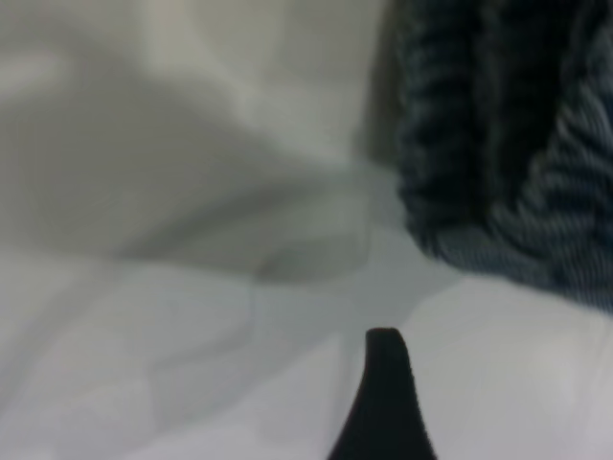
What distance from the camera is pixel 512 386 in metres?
0.177

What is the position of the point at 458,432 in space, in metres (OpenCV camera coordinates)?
(0.043, 0.058, 0.174)

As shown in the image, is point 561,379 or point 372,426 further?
point 561,379

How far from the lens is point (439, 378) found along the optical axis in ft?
0.539

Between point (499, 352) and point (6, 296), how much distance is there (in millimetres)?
128

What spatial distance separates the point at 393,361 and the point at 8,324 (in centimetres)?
7.6

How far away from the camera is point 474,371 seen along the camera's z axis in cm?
16.9

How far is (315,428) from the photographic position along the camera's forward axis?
15.6cm

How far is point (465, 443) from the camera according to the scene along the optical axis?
0.177 metres

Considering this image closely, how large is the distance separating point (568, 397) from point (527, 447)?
21 millimetres

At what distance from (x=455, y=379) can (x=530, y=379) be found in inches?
1.11

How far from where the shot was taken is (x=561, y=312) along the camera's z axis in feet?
0.576

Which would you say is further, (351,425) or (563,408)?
(563,408)

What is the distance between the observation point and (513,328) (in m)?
0.170

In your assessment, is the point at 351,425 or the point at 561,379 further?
the point at 561,379

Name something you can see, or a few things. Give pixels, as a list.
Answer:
- waistband [517,143]

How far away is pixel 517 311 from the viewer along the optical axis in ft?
0.552

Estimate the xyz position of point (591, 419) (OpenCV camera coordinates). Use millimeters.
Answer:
(94, 61, 199)
